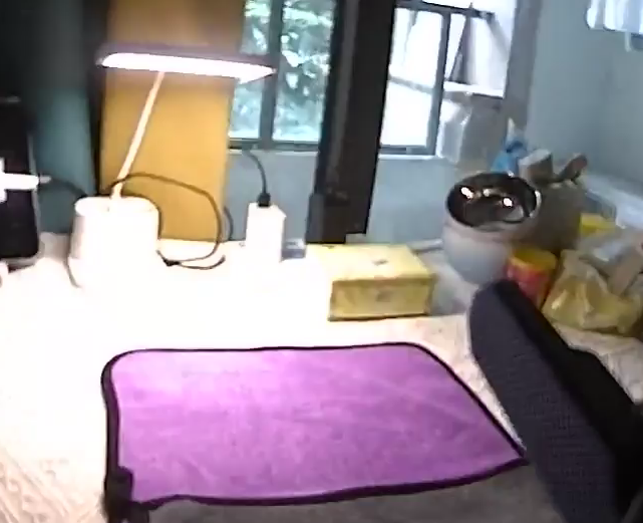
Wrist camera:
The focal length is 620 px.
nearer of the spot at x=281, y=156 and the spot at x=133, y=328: The spot at x=133, y=328
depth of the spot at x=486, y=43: 254.5 cm
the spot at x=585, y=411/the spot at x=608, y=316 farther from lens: The spot at x=608, y=316
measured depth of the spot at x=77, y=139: 62.8 cm
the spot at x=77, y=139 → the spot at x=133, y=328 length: 23.2 cm
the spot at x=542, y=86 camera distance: 253.9 cm
